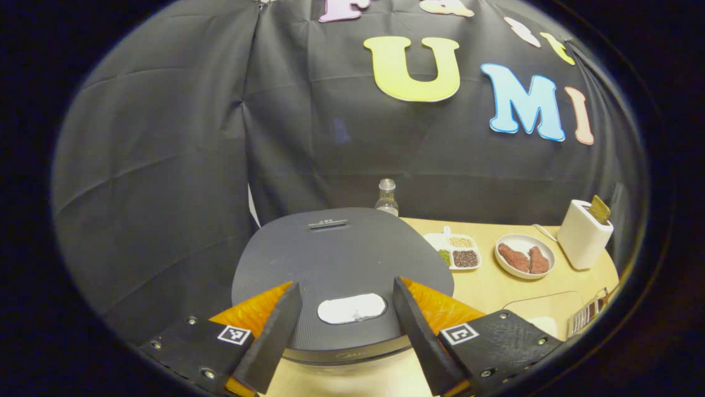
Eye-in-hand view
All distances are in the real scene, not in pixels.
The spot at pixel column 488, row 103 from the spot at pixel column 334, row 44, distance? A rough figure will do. approx 606 mm
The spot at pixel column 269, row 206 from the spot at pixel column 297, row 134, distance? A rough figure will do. approx 408 mm
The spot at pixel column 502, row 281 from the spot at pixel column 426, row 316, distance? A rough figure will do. approx 413 mm
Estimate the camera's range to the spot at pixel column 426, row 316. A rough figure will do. Approximately 93 mm.
